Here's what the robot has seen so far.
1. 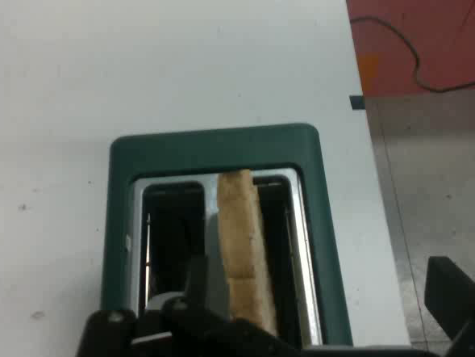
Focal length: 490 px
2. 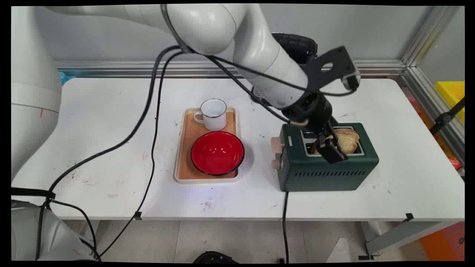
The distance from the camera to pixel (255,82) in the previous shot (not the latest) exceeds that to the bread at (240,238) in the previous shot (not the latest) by 0.283 m.
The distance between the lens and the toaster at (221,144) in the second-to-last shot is 0.258 m.
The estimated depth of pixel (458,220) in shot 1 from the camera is 1.051 m.
